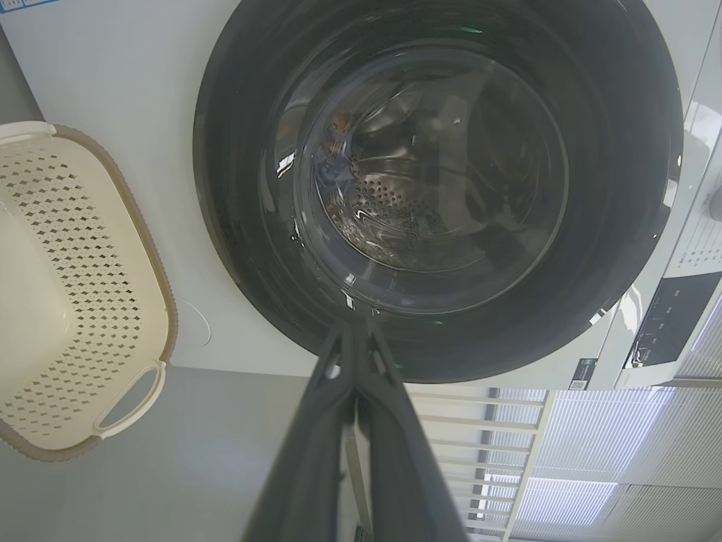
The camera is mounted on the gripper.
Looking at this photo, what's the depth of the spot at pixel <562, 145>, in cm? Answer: The spot at pixel <562, 145> sits about 33.5 cm away.
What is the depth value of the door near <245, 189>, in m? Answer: The camera is 0.380 m from the door near <245, 189>.
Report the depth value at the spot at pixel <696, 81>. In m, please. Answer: Estimated at 0.289 m.
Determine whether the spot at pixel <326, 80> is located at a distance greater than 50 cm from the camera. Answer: No.
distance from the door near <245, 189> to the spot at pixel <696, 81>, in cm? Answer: My estimate is 41.7 cm.
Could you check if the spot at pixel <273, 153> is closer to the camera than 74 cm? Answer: Yes.
